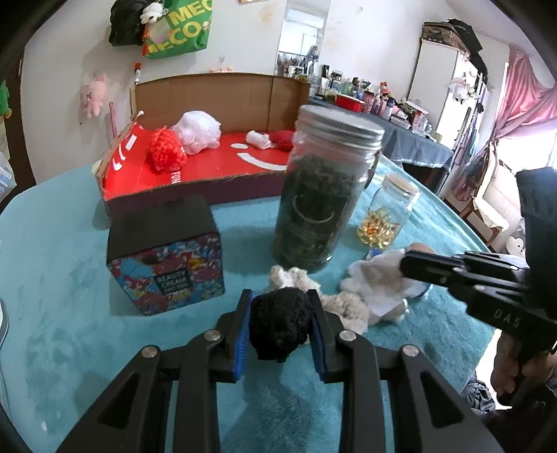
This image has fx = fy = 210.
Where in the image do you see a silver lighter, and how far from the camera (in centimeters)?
no silver lighter in view
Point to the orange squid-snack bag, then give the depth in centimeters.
not in view
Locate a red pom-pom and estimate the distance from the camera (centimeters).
(167, 150), 24.3 centimetres
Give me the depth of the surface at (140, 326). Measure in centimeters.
12.3 centimetres
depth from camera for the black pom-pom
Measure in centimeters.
9.5 centimetres
